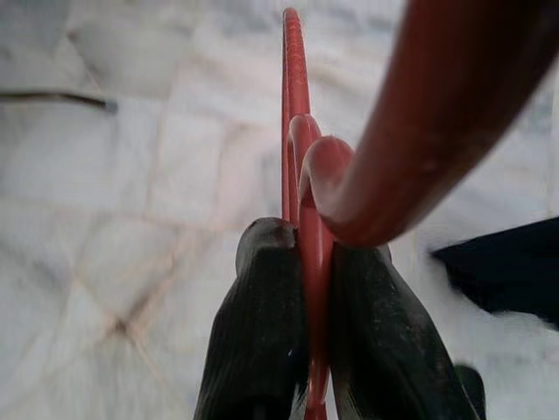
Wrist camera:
Query: How much further from the lens than pixel (x=329, y=284) is pixel (x=261, y=168) (centimeters)? Digits only.
Result: 71.1
Query: Looking at this photo, what's the depth of pixel (x=517, y=175) (centimeters)? Digits only.
Result: 80.3
Query: Is pixel (x=198, y=16) less than 200 cm away from where the picture was taken?
Result: Yes
Query: Could you estimate how far pixel (x=263, y=42) is from the camera (centimeters)? Digits only.
Result: 88.3
